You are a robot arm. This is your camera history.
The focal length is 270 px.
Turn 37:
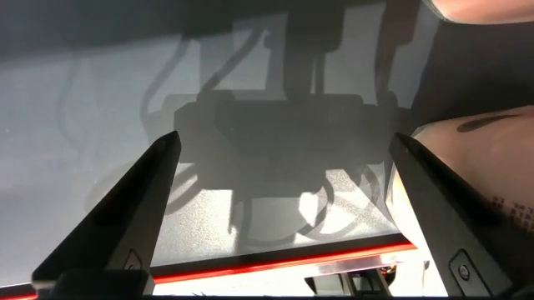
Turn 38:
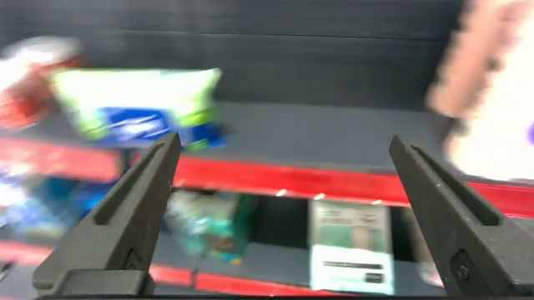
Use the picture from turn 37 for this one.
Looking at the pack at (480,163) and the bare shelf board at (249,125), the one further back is the bare shelf board.
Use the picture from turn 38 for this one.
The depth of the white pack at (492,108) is 26.9 centimetres.
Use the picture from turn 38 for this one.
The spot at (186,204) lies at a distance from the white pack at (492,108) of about 49.0 centimetres.
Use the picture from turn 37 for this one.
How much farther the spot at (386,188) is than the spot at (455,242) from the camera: 7.8 centimetres.
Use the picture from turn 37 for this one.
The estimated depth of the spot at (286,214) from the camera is 16.5 centimetres.
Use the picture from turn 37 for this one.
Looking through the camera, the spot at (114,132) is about 15.5 centimetres away.
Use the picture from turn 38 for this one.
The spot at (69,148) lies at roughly 37.5 centimetres from the camera.
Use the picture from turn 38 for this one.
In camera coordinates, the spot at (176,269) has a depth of 62.5 centimetres.
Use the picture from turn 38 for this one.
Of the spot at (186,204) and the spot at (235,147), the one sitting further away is the spot at (186,204).
